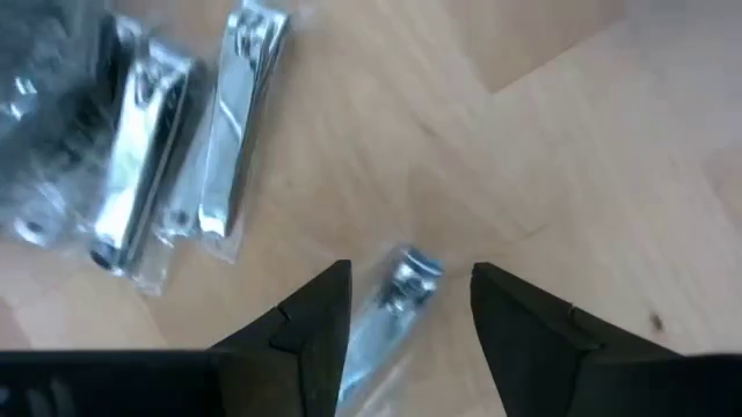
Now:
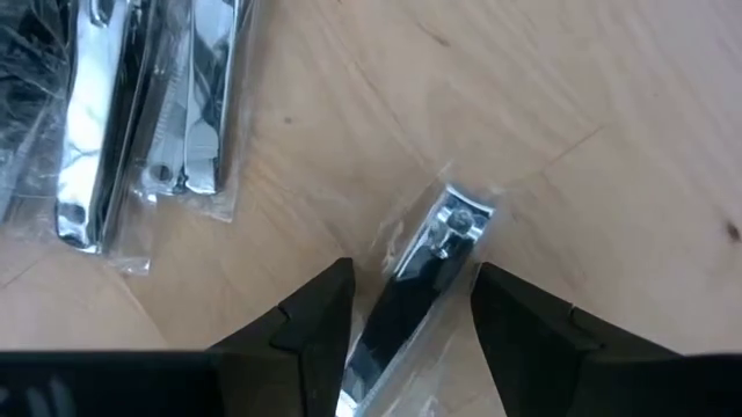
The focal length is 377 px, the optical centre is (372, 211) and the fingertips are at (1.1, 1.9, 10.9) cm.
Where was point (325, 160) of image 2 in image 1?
[316, 220]
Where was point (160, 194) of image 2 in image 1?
[178, 234]
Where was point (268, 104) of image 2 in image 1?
[273, 167]
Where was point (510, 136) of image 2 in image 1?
[476, 218]
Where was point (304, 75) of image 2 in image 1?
[306, 146]
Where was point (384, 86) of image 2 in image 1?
[373, 164]
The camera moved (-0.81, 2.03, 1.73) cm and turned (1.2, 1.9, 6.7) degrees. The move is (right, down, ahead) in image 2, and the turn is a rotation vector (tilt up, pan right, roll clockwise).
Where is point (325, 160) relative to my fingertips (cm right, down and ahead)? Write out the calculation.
Match in image 1: (316, 220)
Lens distortion: small
Corrected for the turn = (316, 220) rotated by (-1.2, -1.9, -6.7) degrees = (305, 235)
Shift in y = 235 - 160 = 75 px
Pixels from centre = 235 - 211 = 24 px
Depth = (focal length * move down - pixels from centre * move ahead) / shift = (377 * 2.03 - 24 * 1.73) / 75 = (765.31 - 41.52) / 75 = 723.79 / 75 = 9.7 cm
Right of the camera = (x - centre x) * depth / focal length = (325 - 372) * 9.7 / 377 = -1.2 cm
Down from the camera = (y - centre y) * depth / focal length = (160 - 211) * 9.7 / 377 = -1.3 cm
From the fingertips = (right, down, depth) - fingertips = (-1.2, -1.3, 9.7) - (1.1, 1.9, 10.9) = (-2.3, -3.2, -1.2) cm
Between the fingers? no
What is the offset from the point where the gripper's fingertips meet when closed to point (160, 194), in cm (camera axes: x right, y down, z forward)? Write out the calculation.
Match in image 1: (178, 234)
Lens distortion: small
Corrected for the turn = (178, 234) rotated by (-1.2, -1.9, -6.7) degrees = (166, 266)
Shift in y = 266 - 194 = 72 px
Pixels from centre = 266 - 211 = 55 px
Depth = (focal length * move down - pixels from centre * move ahead) / shift = (377 * 2.03 - 55 * 1.73) / 72 = (765.31 - 95.15) / 72 = 670.16 / 72 = 9.3 cm
Right of the camera = (x - centre x) * depth / focal length = (160 - 372) * 9.3 / 377 = -5.2 cm
Down from the camera = (y - centre y) * depth / focal length = (194 - 211) * 9.3 / 377 = -0.4 cm
From the fingertips = (right, down, depth) - fingertips = (-5.2, -0.4, 9.3) - (1.1, 1.9, 10.9) = (-6.3, -2.3, -1.6) cm
Between the fingers? no
